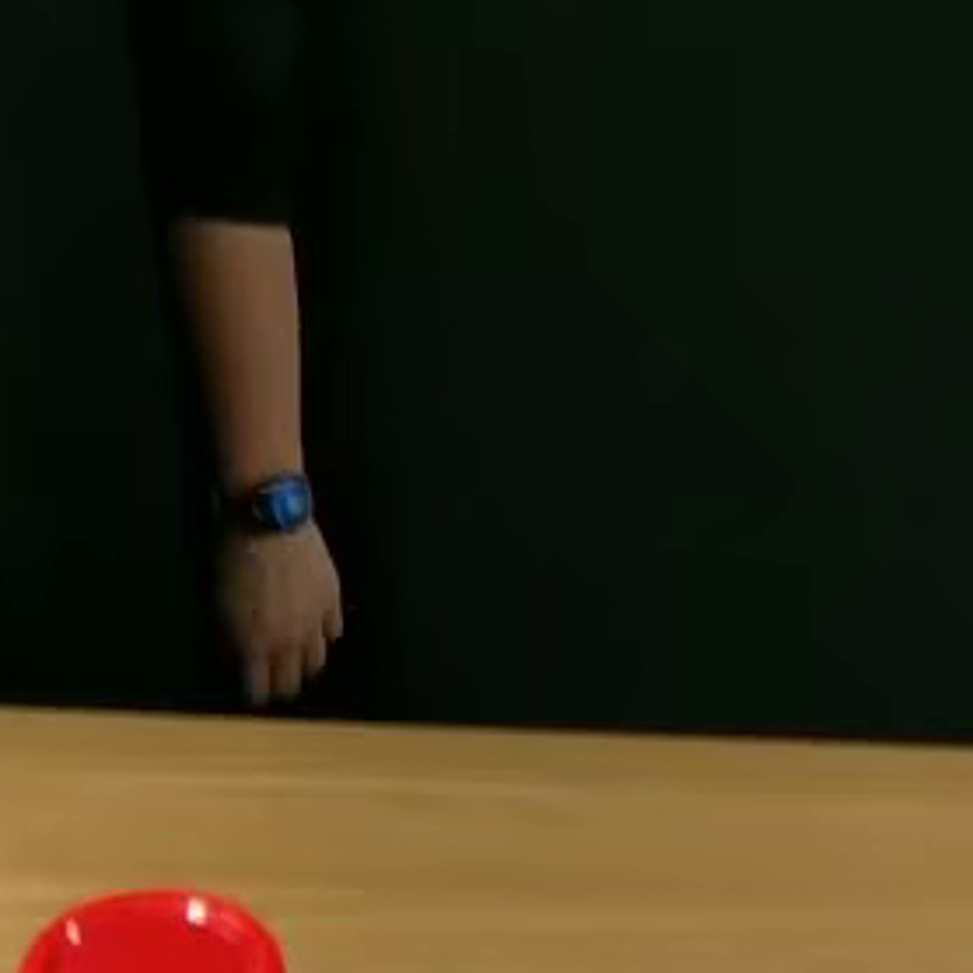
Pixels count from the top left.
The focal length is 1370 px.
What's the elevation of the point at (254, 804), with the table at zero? 0 millimeters
